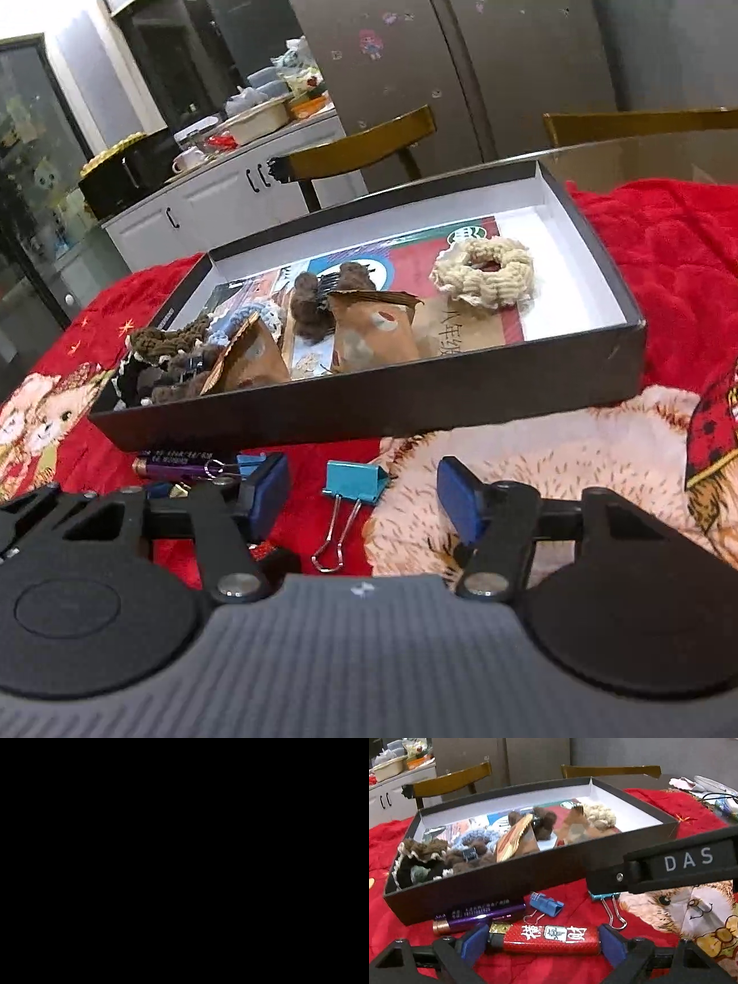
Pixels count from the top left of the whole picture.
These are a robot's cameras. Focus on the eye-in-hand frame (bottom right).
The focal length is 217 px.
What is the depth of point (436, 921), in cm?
16.6
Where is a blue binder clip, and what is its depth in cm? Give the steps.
Pixel: (546, 904)
Edges: (529, 897), (560, 911)
Span in pixels = sqrt((560 - 529)^2 + (911 - 897)^2) = 34 px
Physical span: about 3.0 cm
Distance from the camera = focal length * physical span / span in pixels = 217 * 3.0 / 34 = 19.1 cm
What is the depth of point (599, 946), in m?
0.140
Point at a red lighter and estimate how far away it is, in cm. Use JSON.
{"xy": [547, 938], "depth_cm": 14.4}
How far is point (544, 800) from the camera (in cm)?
36.4
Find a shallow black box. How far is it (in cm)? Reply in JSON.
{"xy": [487, 883], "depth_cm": 17.6}
